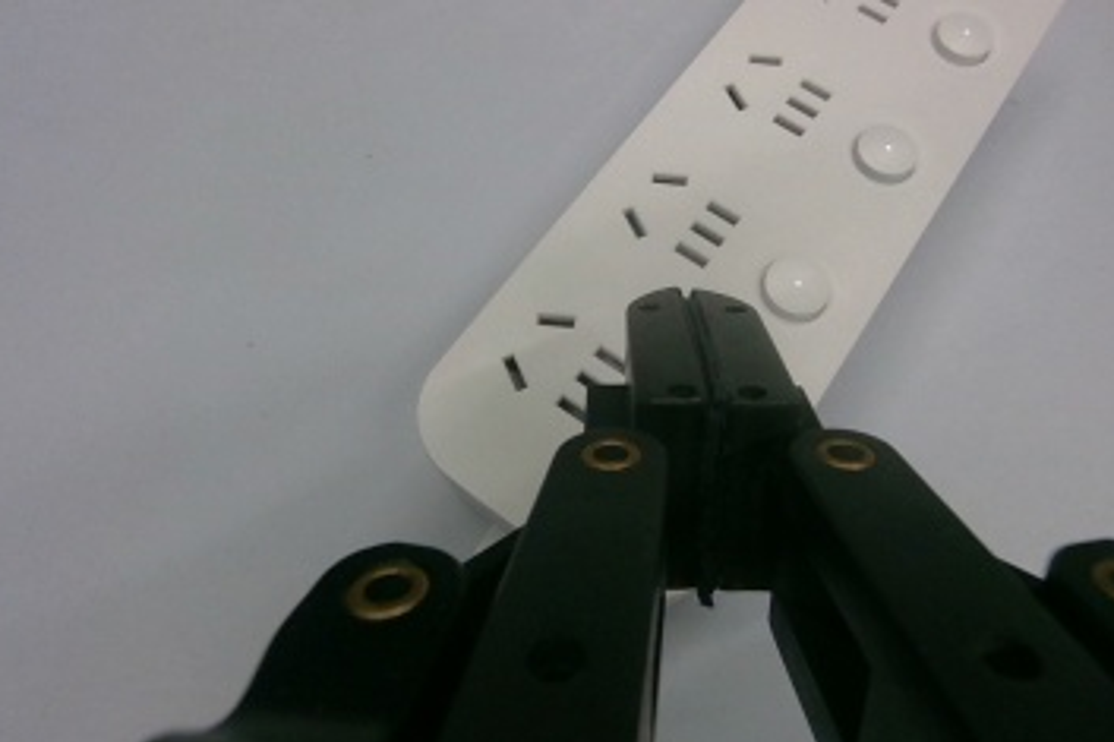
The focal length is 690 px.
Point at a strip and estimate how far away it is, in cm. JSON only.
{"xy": [790, 175], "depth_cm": 16.2}
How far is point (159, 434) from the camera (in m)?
0.16
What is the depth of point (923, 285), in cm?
18.7
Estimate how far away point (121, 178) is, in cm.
19.0
